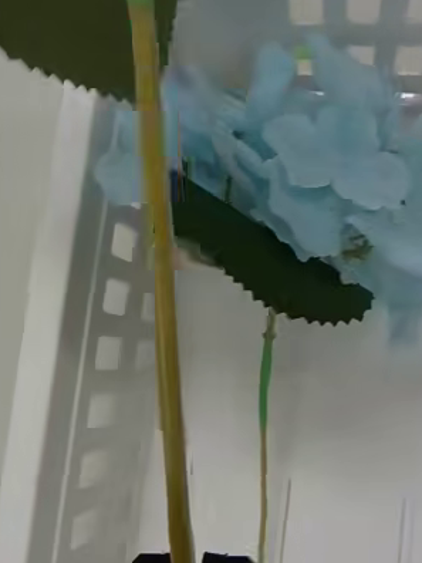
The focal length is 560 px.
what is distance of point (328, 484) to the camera Around 27.9 centimetres.
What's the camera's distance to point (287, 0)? 24.1 centimetres from the camera.
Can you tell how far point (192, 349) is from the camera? 30.3 centimetres, roughly.
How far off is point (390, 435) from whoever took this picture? Roughly 27.7 centimetres.
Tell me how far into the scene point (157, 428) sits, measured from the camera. About 30.0 centimetres from the camera.
